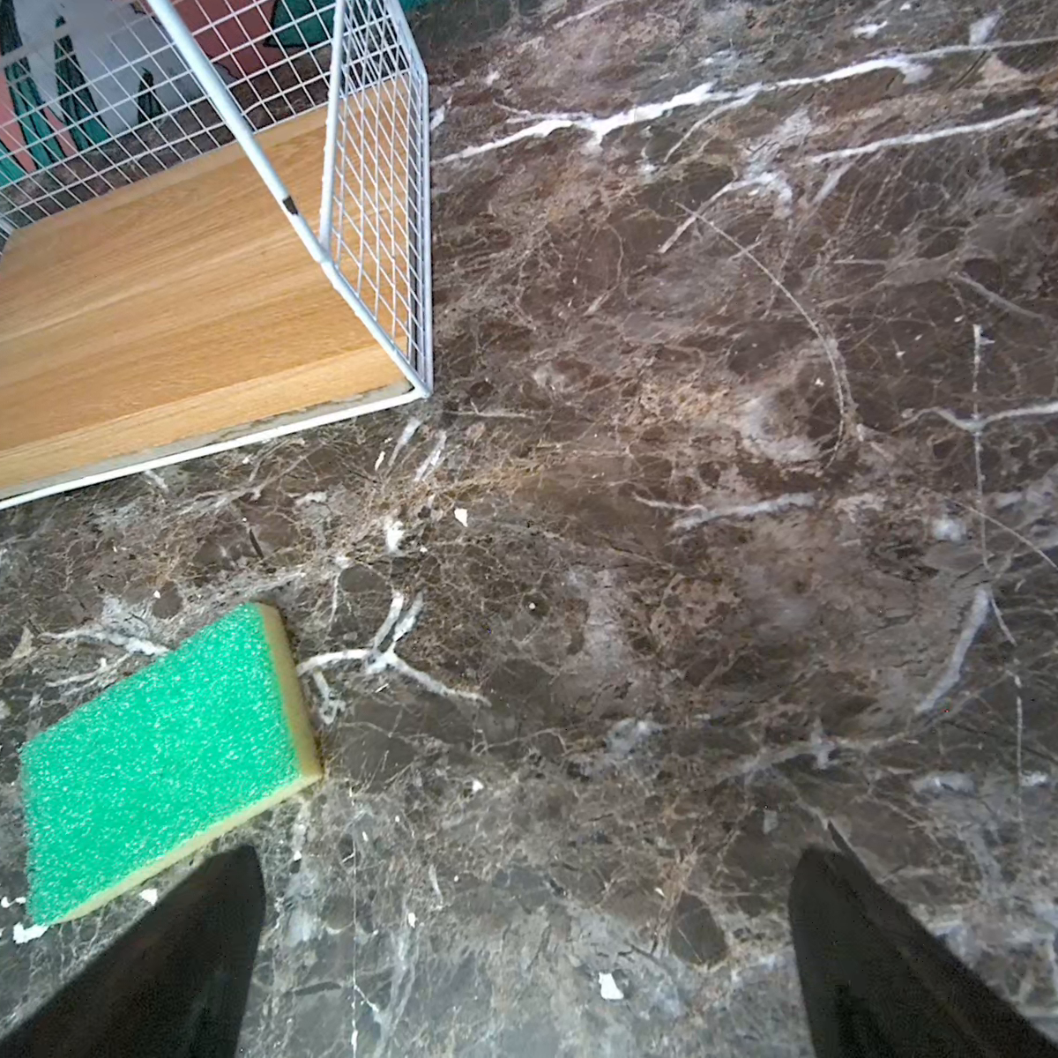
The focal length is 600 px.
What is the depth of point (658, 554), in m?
0.22
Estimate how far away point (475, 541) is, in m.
0.24
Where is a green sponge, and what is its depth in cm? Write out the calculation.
Location: (189, 747)
Edge pixels: (28, 838), (297, 682)
Apparent size = sqrt((297 - 28)^2 + (838 - 682)^2) = 311 px
Physical size ≈ 12.0 cm
Depth = focal length * physical size / apparent size = 600 * 12.0 / 311 = 23.2 cm
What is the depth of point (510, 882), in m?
0.20
